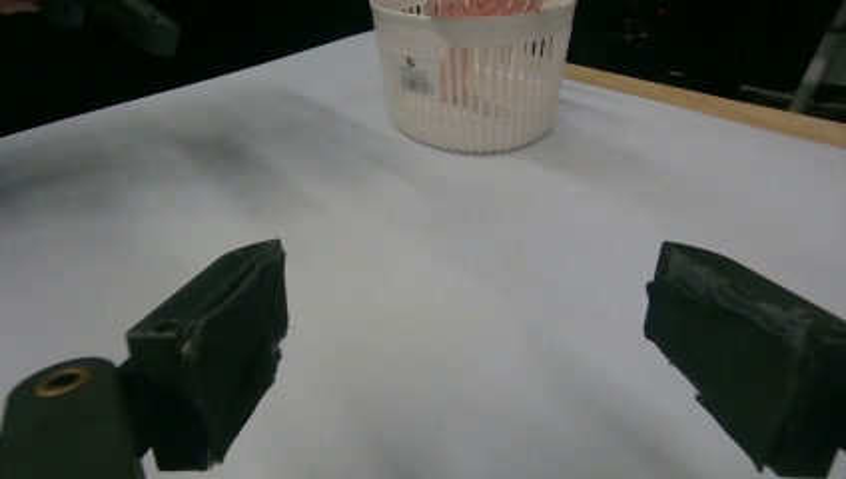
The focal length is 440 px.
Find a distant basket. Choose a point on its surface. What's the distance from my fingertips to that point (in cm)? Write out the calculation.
Where the fingertips would meet: pixel (456, 264), depth ≈ 11.2 cm
Distant basket: pixel (479, 84), depth ≈ 30.3 cm
Forward = object depth − fingertip depth = 30.3 − 11.2 = 19.1 cm
Right of the fingertips ≈ 3.1 cm
Down from the fingertips ≈ -11.4 cm
Straight-line distance = √(forward² + right² + down²) = √(19.1² + 3.1² + (-11.4)²) = 22.5 cm
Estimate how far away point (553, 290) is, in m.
0.227
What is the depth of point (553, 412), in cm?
17.5
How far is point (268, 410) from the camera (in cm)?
18.4
